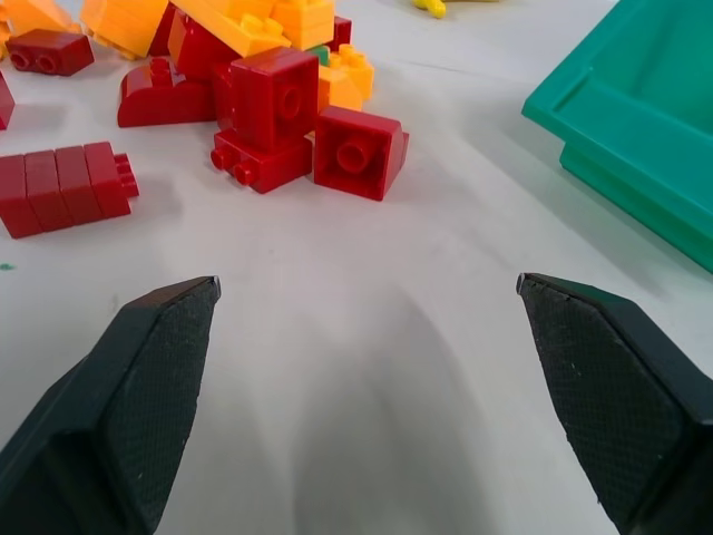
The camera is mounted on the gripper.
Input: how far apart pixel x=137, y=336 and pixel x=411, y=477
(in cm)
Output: It comes to 7.3 cm.
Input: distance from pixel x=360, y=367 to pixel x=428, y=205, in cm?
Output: approx 8.4 cm
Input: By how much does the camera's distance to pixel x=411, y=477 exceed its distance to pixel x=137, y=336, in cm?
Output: That's about 3.7 cm.
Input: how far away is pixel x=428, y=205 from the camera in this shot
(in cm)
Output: That's 18.3 cm.
